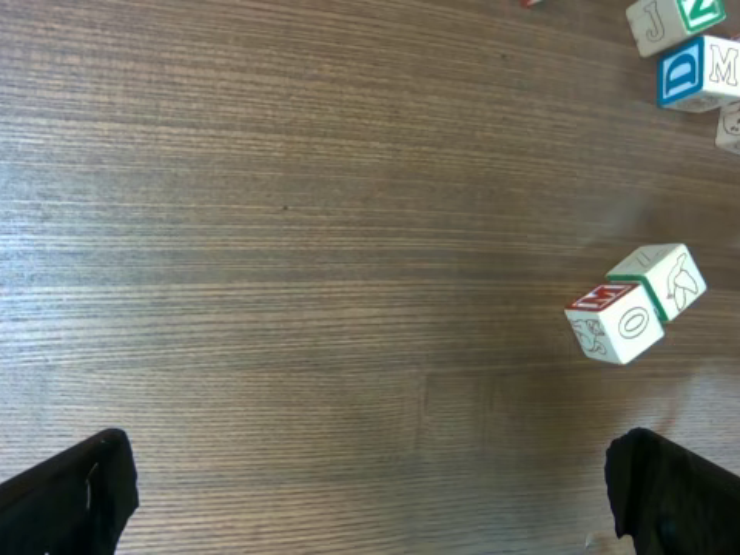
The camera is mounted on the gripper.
Q1. How long would a straight line from the surface at [207, 353] to the surface at [82, 165] be?
A1. 94 mm

Q2. Where along the depth axis is the surface at [714, 122], counting from the camera?
A2. 297 mm

Q3. Give me the range from the camera to the surface at [692, 165].
A3. 292 mm

Q4. Can you measure the surface at [162, 227] to the surface at [692, 165]?
A4. 295 mm

Q5. Is the surface at [683, 122] more than 100 mm from where the picture was taken? Reply YES or NO.
A5. YES

Q6. How far away does the surface at [207, 353] sit from the point where this was shot?
A6. 220 mm

